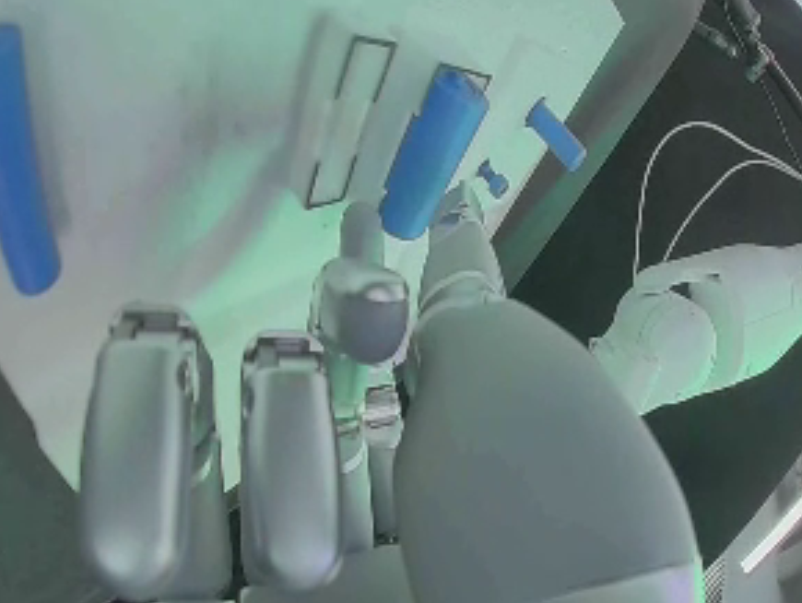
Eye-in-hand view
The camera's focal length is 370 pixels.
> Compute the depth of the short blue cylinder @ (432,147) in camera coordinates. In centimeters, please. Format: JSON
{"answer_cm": 13.9}
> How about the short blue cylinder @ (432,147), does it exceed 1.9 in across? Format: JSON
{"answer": false}
